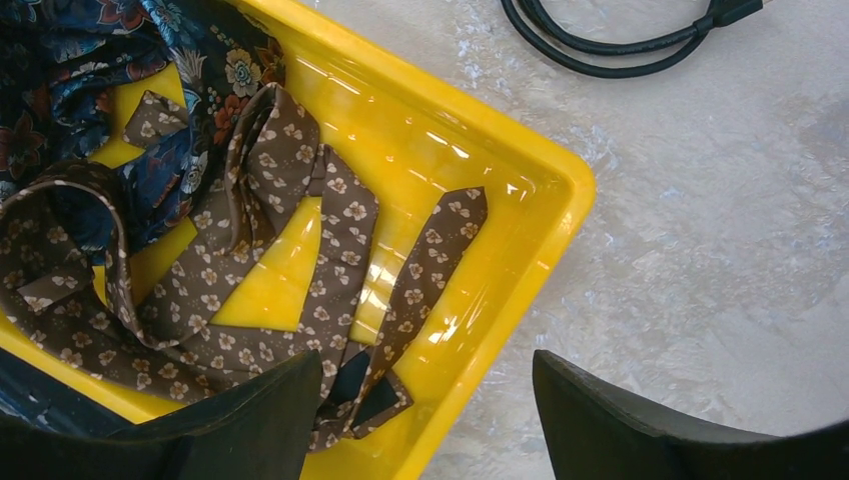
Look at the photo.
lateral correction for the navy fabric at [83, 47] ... left
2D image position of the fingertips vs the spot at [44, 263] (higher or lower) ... lower
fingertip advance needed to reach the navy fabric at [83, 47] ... 17.7 centimetres
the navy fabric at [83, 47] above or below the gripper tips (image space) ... above
